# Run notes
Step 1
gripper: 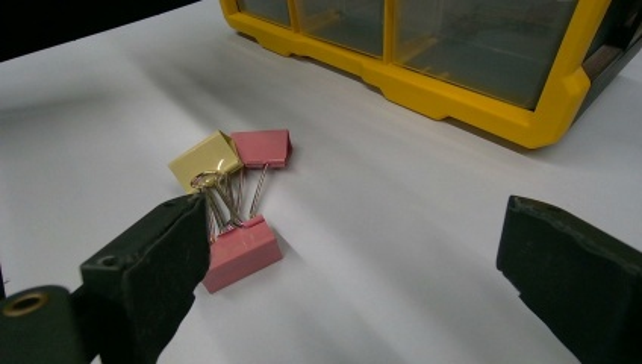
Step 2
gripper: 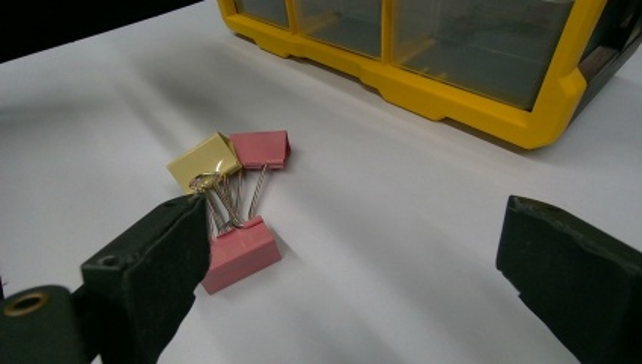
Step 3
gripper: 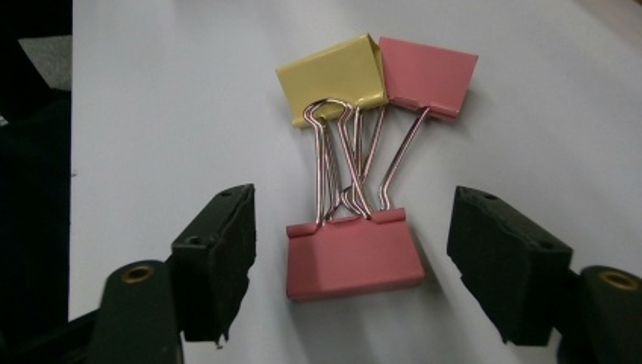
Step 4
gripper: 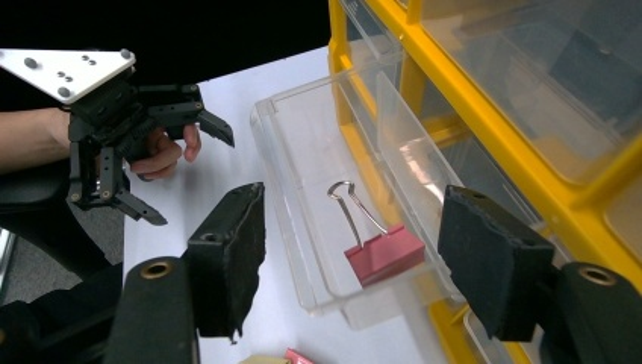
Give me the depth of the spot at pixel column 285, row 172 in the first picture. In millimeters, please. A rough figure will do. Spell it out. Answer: Two hundred twenty-nine millimetres
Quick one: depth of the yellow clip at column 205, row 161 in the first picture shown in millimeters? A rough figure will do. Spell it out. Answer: Two hundred fourteen millimetres
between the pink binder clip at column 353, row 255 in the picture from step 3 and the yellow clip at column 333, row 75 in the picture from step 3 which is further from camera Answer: The yellow clip
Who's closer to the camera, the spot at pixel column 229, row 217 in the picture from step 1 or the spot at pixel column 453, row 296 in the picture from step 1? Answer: The spot at pixel column 453, row 296 in the picture from step 1
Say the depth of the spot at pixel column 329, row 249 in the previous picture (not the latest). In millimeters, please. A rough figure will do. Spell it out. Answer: One hundred nine millimetres
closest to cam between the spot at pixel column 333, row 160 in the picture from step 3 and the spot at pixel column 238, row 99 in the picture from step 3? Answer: The spot at pixel column 333, row 160 in the picture from step 3
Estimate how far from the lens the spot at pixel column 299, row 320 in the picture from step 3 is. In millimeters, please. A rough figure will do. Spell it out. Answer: One hundred fourteen millimetres
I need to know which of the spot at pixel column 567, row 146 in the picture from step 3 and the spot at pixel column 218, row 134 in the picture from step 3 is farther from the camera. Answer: The spot at pixel column 218, row 134 in the picture from step 3
